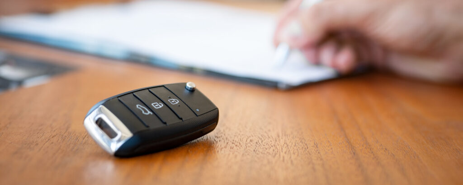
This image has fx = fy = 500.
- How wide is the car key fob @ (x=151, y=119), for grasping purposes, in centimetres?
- 3.2 centimetres
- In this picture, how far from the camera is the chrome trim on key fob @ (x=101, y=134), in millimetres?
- 245 millimetres
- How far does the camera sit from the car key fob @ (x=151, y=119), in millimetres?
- 249 millimetres
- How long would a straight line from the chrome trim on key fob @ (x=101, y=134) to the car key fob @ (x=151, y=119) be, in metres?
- 0.025 metres
